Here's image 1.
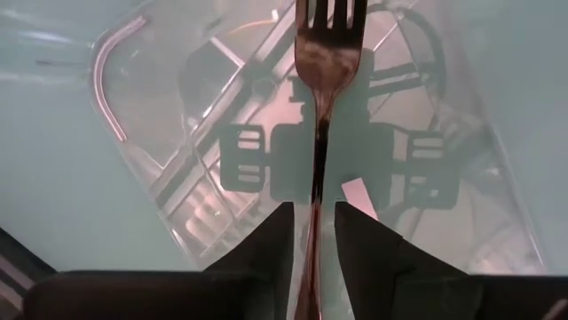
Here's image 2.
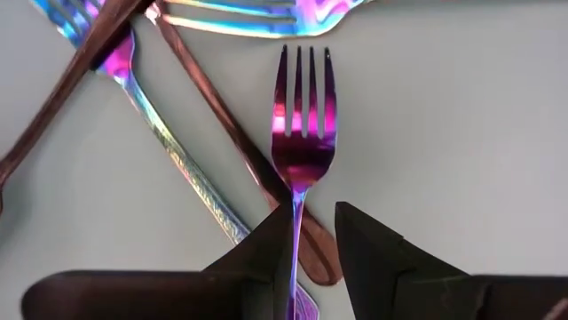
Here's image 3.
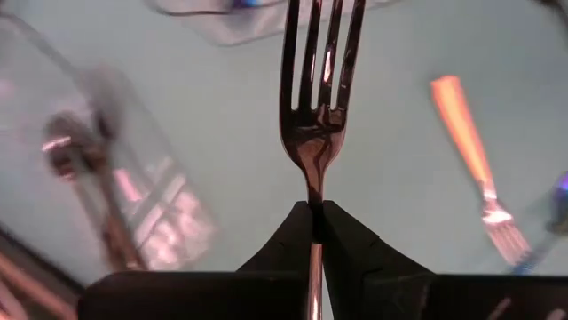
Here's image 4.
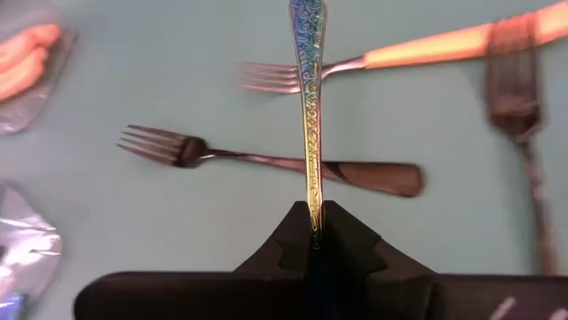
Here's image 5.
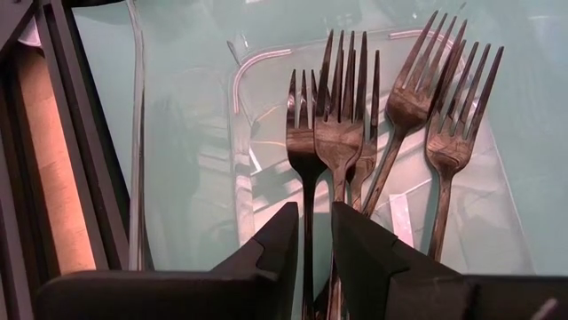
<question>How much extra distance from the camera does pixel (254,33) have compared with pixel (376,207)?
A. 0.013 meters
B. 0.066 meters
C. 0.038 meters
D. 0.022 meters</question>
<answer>C.</answer>
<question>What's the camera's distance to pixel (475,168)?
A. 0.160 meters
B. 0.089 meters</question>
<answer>A.</answer>
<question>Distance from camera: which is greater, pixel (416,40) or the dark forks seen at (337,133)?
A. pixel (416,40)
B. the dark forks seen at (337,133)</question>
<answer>A.</answer>
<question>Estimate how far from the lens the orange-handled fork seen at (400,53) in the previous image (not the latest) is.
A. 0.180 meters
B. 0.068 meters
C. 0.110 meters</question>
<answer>A.</answer>
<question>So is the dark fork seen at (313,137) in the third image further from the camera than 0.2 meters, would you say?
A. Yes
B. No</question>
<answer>B.</answer>
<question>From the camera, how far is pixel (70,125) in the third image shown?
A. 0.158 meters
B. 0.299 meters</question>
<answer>B.</answer>
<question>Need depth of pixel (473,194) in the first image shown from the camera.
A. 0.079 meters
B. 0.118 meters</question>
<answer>B.</answer>
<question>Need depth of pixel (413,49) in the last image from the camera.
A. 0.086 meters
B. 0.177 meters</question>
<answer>B.</answer>
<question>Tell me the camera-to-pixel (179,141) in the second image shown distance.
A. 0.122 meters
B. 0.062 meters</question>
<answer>A.</answer>
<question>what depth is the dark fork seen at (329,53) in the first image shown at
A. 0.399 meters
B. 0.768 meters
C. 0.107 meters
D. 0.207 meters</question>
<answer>C.</answer>
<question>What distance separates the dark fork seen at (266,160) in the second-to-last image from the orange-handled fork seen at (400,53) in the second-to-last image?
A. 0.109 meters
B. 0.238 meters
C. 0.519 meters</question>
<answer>A.</answer>
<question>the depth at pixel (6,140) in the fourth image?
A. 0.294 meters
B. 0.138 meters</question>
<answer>A.</answer>
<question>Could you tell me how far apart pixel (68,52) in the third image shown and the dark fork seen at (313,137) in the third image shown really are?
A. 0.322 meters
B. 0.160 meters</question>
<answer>A.</answer>
